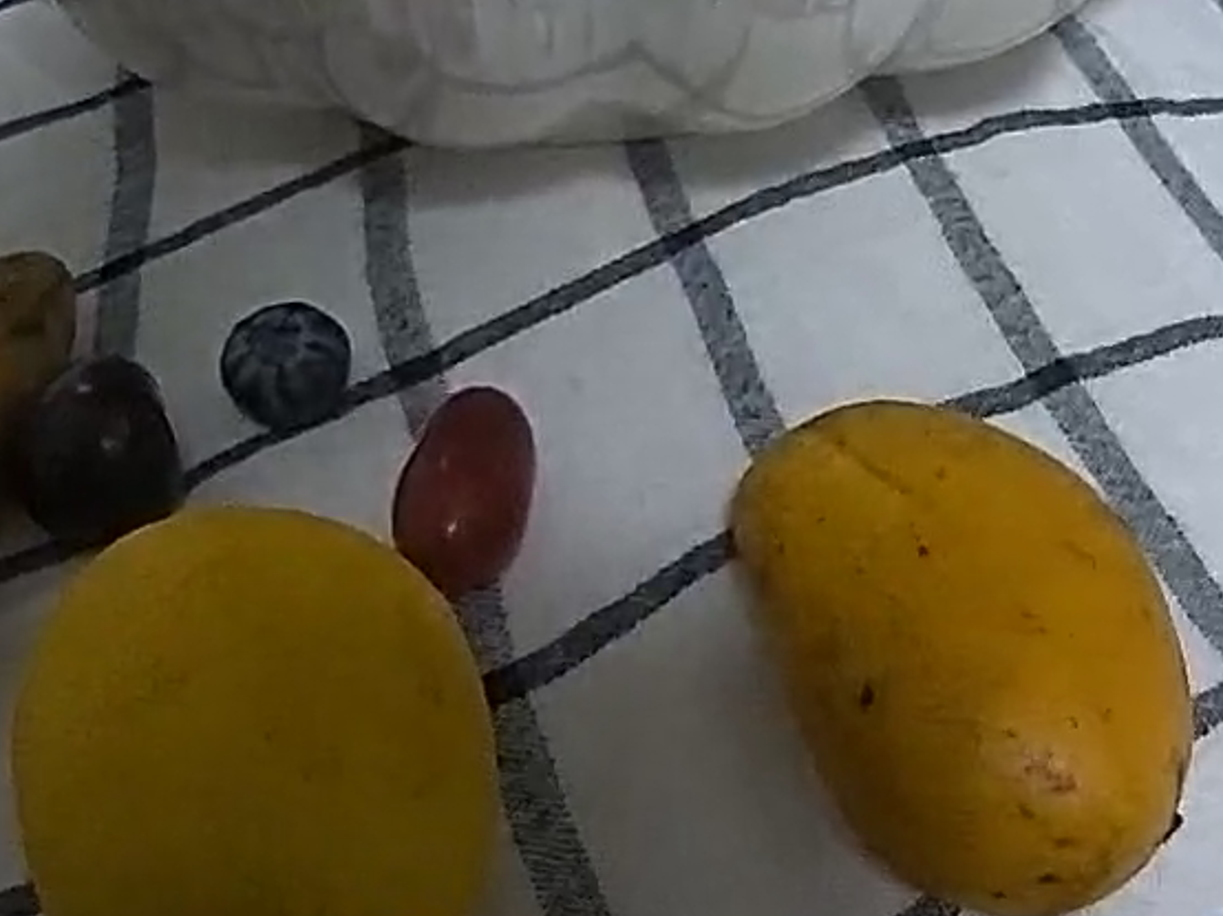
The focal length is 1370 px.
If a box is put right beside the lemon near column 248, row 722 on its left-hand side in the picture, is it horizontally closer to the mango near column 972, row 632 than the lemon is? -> no
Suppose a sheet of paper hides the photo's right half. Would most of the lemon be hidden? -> no
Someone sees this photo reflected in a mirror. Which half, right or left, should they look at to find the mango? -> left
